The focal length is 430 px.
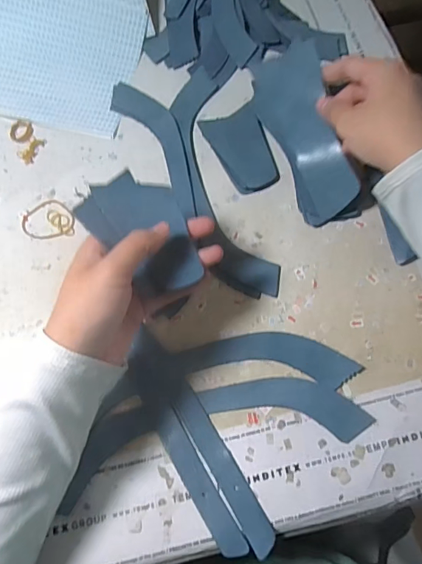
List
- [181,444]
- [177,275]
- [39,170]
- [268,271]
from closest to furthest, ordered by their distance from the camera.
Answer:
[177,275] < [181,444] < [268,271] < [39,170]

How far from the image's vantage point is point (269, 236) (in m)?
0.384

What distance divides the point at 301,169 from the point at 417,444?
0.760 ft

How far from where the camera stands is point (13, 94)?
1.438 ft

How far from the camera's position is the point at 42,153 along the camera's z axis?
0.419m

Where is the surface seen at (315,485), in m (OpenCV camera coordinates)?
(0.074, 0.145, 0.308)

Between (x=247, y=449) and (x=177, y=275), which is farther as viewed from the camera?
(x=247, y=449)

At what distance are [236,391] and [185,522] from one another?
9.7 cm

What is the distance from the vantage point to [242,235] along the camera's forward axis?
38.4 centimetres

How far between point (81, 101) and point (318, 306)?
0.311 meters

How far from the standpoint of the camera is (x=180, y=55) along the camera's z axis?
45.7cm

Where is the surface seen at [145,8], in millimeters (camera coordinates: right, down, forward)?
(-69, -287, 454)

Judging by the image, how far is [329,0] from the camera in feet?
1.552

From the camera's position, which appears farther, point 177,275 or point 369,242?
point 369,242

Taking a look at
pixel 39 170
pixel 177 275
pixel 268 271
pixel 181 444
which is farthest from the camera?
pixel 39 170

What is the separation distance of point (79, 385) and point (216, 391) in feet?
0.401

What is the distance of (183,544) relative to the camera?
29.7 centimetres

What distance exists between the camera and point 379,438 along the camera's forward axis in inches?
12.46

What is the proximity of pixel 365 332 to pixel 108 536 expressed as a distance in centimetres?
24.2

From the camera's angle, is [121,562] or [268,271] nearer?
[121,562]

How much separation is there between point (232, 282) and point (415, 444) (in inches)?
7.19

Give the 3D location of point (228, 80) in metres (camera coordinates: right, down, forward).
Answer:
(0.018, -0.206, 0.443)

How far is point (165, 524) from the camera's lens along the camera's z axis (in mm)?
301
